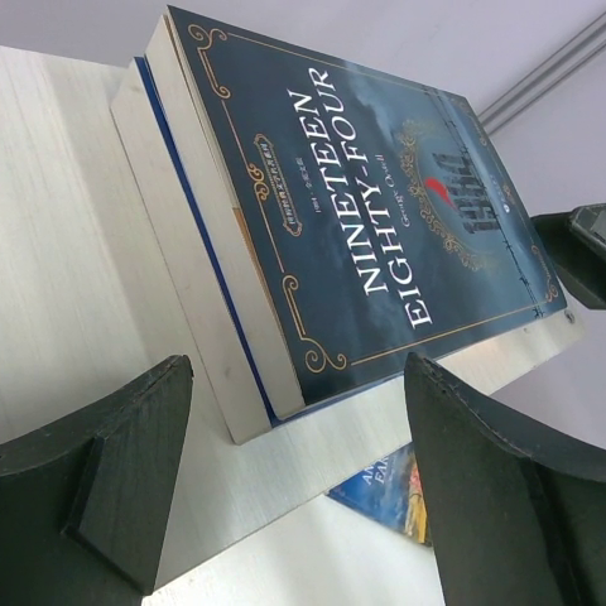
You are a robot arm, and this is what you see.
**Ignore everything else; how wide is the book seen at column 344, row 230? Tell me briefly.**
Somewhere near 14.2 centimetres.

